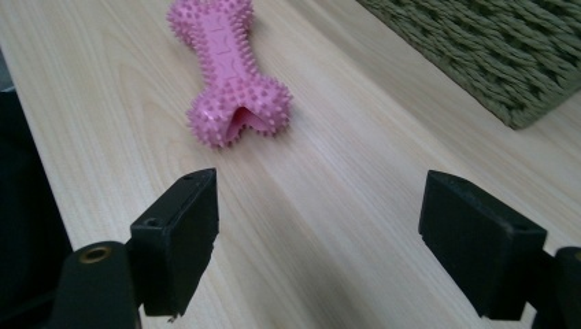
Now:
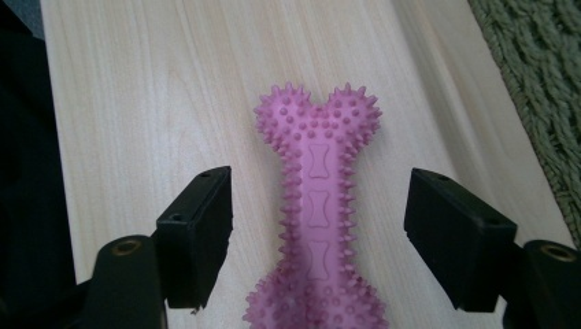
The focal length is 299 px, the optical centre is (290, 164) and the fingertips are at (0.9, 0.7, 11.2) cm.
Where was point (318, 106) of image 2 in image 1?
[210, 6]
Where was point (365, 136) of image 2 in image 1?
[248, 15]
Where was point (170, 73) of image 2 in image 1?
[104, 35]
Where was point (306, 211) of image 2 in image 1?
[220, 74]
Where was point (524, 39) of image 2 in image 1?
out of view
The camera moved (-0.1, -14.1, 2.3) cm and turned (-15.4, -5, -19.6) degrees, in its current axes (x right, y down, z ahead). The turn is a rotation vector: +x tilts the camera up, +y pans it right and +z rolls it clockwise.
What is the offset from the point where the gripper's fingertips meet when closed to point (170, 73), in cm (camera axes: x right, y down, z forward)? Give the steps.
Same point in image 1: (104, 35)
Lens distortion: small
With the camera's turn undone = (104, 35) rotated by (15.4, 5, 19.6) degrees = (181, -129)
Shift in y = -129 − 73 = -202 px
Pixels from centre = -129 − 164 = -293 px
Depth = (focal length × move down − pixels from centre × move ahead) / shift = (299 × (-14.1) − (-293) × 2.3) / (-202) = (-4215.9 − (-673.9)) / (-202) = -3542 / (-202) = 17.5 cm
Right of the camera = (x − centre x) × depth / focal length = (170 − 290) × 17.5 / 299 = -7.0 cm
Down from the camera = (y − centre y) × depth / focal length = (73 − 164) × 17.5 / 299 = -5.3 cm
Offset = (right, down, depth) − fingertips = (-7.0, -5.3, 17.5) − (0.9, 0.7, 11.2) = (-7.9, -6.0, 6.3) cm
Between the fingers? no
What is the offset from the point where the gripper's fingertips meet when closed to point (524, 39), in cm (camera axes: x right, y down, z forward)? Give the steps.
Same point in image 1: out of view, so can't triangulate
Depth by eye ≈ 14.5 cm
Right of the camera ≈ 11.5 cm
Down from the camera ≈ -6.1 cm
Offset = (right, down, depth) − fingertips = (11.5, -6.1, 14.5) − (0.9, 0.7, 11.2) = (10.6, -6.8, 3.3) cm
Between the fingers? no
